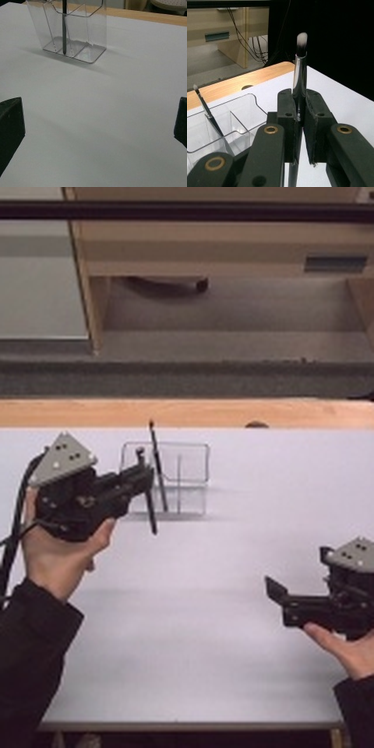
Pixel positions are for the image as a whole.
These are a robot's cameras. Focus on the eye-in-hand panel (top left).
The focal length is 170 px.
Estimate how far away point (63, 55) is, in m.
0.333
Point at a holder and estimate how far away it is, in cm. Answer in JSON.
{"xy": [93, 26], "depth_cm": 26.0}
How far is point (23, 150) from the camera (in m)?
0.206
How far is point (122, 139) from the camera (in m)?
0.201
